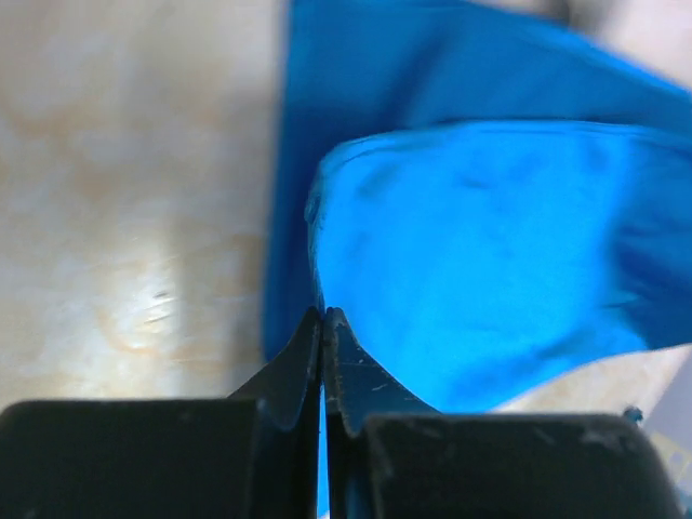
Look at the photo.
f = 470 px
### Please estimate how far the spot at <225, 89> lies from the spot at <318, 180>. Give it in centimeters.
5.3

### Which has the larger distance to the camera, the spot at <151, 98> or the spot at <318, 180>?
spot at <318, 180>

### Please tell me the depth of the spot at <333, 240> as seen from the camera. Give it in centimeters.
20.8

### Give me the depth of the spot at <577, 313>. Give it in centimeters.
38.2

### Is the spot at <335, 159> nearer to the camera than the spot at <225, 89>, or the other way round?
spot at <225, 89>

### Estimate the distance from the camera to the spot at <417, 235>. Give it in centimeters.
24.3

